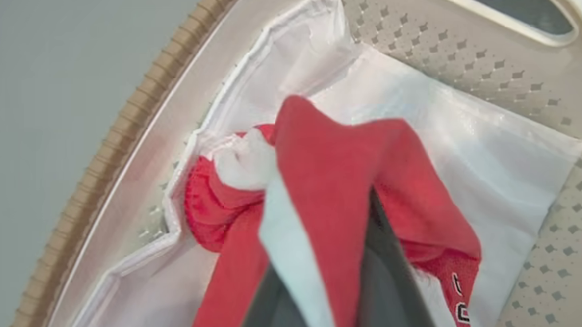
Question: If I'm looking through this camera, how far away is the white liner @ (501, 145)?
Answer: 9.2 inches

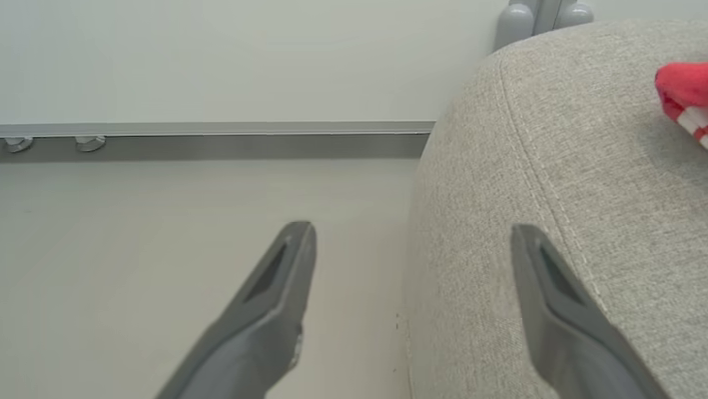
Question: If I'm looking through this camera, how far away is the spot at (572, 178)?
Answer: 7.7 inches

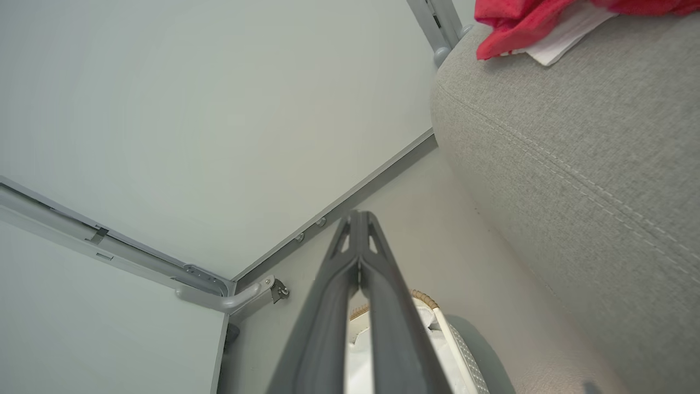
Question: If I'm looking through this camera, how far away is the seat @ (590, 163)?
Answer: 6.8 inches

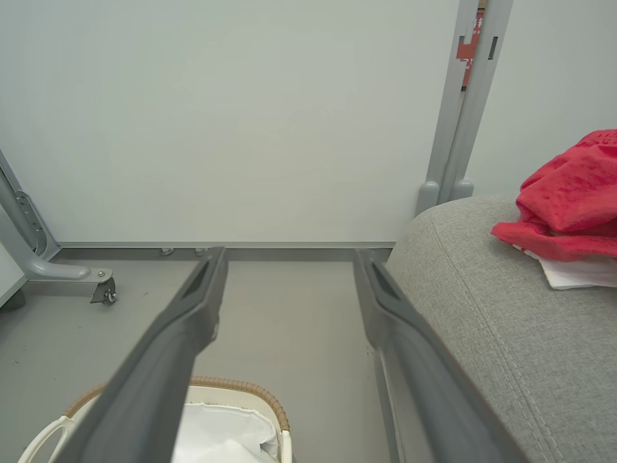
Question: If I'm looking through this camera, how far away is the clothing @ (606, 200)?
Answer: 9.7 inches

